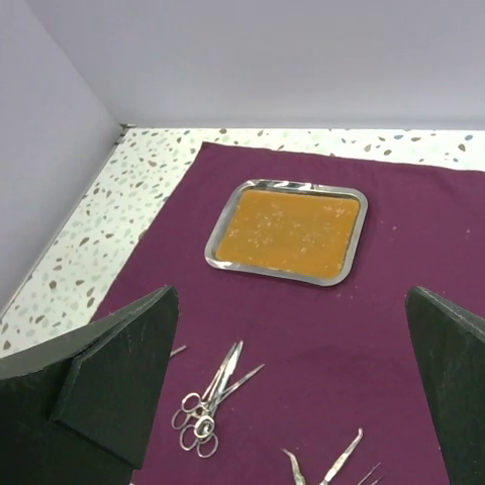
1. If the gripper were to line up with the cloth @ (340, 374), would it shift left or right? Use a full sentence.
To line up with the cloth @ (340, 374), the gripper must shift right.
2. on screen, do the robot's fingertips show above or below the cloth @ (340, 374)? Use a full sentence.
In the picture, the robot's fingertips are above the cloth @ (340, 374).
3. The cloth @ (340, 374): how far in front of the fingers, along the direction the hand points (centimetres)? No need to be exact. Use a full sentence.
The axial distance from the jaws to the cloth @ (340, 374) is 13 centimetres.
